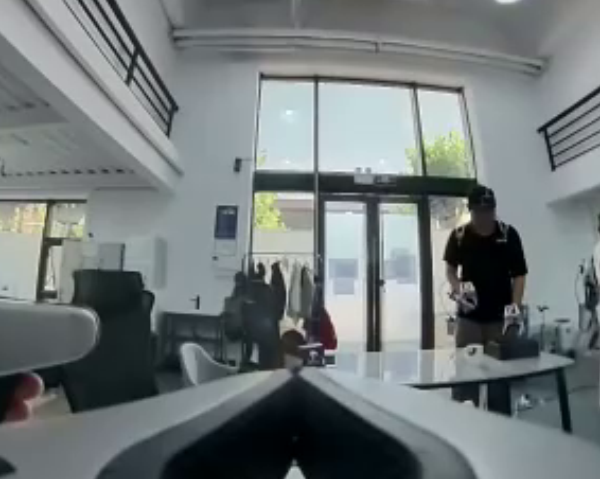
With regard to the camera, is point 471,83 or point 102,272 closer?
point 102,272

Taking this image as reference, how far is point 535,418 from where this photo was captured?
214.5cm

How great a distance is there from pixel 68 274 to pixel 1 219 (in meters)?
2.33

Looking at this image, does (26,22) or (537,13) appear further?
(537,13)

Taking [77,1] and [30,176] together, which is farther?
[30,176]

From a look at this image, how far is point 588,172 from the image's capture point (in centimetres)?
351.4

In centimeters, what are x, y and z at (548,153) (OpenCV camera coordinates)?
(416.6, -138.4, 448.9)

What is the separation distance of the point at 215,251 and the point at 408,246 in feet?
9.05

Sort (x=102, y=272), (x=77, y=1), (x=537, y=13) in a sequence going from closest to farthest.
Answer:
(x=102, y=272)
(x=77, y=1)
(x=537, y=13)

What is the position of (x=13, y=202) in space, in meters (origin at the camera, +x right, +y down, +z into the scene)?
(-4.902, -0.571, 4.358)

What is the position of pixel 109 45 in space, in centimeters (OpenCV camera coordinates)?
(-192.6, -193.8, 260.6)

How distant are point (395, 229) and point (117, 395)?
4.24 metres

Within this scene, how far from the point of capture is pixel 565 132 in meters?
4.07

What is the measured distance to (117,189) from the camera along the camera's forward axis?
423.6 cm

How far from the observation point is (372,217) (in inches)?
183.31

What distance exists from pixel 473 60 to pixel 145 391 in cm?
600.2

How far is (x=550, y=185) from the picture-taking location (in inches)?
169.86

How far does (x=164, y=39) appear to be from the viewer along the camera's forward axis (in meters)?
4.01

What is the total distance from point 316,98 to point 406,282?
3208 mm

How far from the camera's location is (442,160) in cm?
480.0

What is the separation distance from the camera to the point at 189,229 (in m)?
4.21

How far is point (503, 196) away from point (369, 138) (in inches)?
88.53

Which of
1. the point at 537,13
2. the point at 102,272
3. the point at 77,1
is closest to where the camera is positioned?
the point at 102,272
